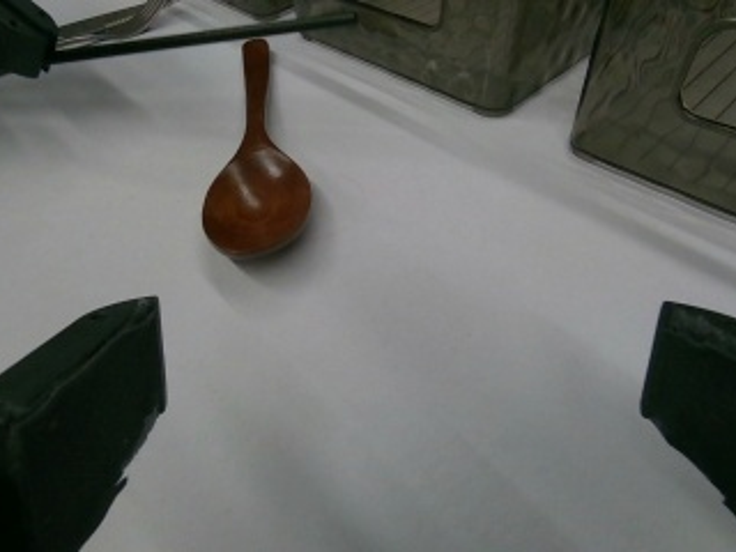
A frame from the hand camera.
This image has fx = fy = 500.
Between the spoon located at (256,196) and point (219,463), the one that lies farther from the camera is the spoon located at (256,196).
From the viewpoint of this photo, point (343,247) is 7.2 inches away.
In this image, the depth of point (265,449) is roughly 5.3 inches.
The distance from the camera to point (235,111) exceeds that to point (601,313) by 3.7 inches.
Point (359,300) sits 6.6 inches from the camera.
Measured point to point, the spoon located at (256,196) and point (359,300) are 2.1 inches apart.
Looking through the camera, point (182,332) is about 6.4 inches away.
